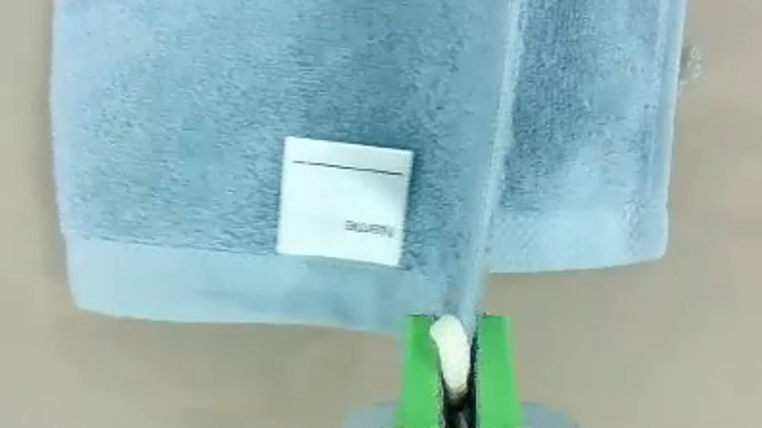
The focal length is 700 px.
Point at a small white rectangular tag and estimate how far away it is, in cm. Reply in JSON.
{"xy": [348, 202], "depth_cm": 19.2}
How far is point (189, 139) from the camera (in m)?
0.18
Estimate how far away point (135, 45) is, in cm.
17.6
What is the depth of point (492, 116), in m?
0.19
